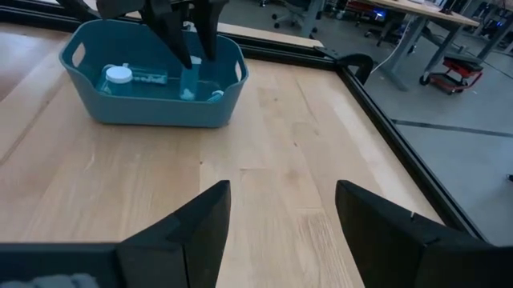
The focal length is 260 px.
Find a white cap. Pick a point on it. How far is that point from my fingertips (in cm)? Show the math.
Where the fingertips would meet: pixel (282, 189), depth ~ 10.9 cm
White cap: pixel (118, 75), depth ~ 29.1 cm
Forward = object depth - fingertip depth = 29.1 - 10.9 = 18.2 cm
Right of the fingertips ~ -16.8 cm
Down from the fingertips ~ -9.8 cm
Distance = sqrt(forward**2 + right**2 + down**2) = sqrt(18.2**2 + (-16.8)**2 + (-9.8)**2) = 26.6 cm
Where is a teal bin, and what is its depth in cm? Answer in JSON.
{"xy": [120, 42], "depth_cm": 36.4}
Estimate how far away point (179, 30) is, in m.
0.305
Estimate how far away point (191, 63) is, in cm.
34.5
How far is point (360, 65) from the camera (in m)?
0.592
